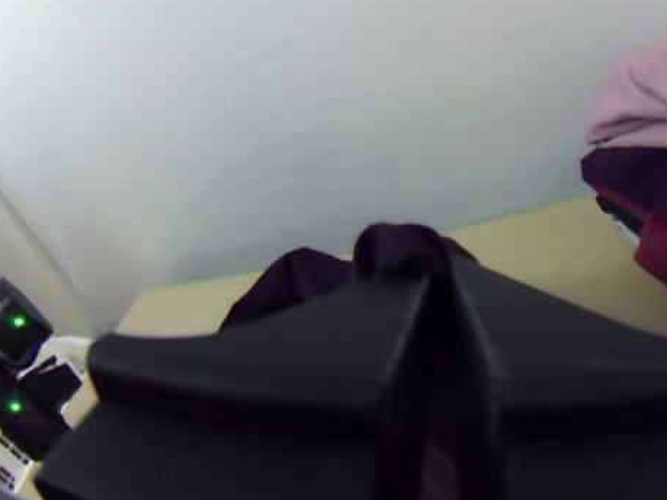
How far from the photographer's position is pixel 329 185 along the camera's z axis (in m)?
0.679

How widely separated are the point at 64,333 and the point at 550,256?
159.8cm

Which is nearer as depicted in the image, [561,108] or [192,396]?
[192,396]

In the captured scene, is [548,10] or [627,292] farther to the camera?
[548,10]

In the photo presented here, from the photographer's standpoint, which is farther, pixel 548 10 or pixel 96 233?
pixel 96 233

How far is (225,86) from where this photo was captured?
2.065ft

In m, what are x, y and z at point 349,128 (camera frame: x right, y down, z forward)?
(0.018, -0.149, 0.606)

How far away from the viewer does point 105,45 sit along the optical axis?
0.660 m

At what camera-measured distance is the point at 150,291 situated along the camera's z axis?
0.974m

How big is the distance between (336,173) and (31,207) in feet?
2.873

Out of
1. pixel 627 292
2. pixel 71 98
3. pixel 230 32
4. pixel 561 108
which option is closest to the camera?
pixel 627 292

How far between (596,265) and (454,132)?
0.778 feet

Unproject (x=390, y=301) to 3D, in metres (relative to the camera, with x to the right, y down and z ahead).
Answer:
(0.008, 0.008, 0.073)

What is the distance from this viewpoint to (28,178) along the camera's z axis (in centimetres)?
100.4

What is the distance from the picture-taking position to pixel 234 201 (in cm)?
77.1

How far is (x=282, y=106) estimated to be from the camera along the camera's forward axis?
2.032ft

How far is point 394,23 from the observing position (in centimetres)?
49.4

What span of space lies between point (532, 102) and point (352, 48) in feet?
0.700

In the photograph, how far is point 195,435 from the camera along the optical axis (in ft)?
0.148

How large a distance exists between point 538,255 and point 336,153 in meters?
0.295

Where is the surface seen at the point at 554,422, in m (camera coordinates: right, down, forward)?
(0.018, 0.016, 0.038)

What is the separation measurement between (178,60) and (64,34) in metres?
0.251

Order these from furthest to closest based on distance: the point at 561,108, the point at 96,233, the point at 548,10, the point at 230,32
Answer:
the point at 96,233, the point at 230,32, the point at 561,108, the point at 548,10
